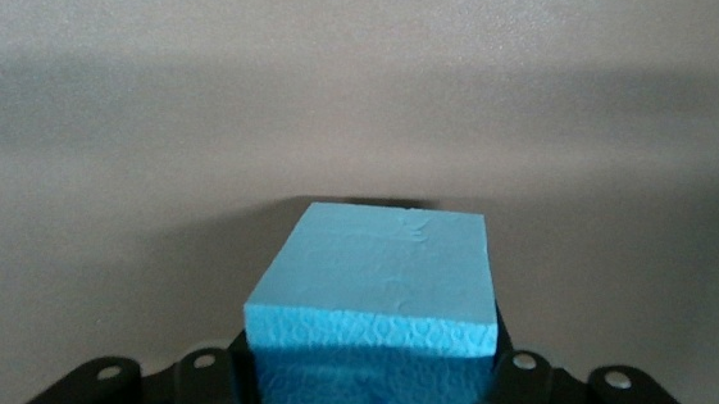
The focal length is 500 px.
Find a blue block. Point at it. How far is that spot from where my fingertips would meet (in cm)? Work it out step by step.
Where the fingertips would meet: at (382, 330), depth ≈ 16.4 cm
Blue block: at (372, 326), depth ≈ 11.2 cm
Forward = object depth − fingertip depth = 11.2 − 16.4 = -5.2 cm
Right of the fingertips ≈ 0.1 cm
Down from the fingertips ≈ -2.1 cm
Straight-line distance = √(forward² + right² + down²) = √((-5.2)² + 0.1² + (-2.1)²) = 5.6 cm
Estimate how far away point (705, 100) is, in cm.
20.3
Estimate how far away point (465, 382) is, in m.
0.115
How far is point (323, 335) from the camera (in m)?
0.114
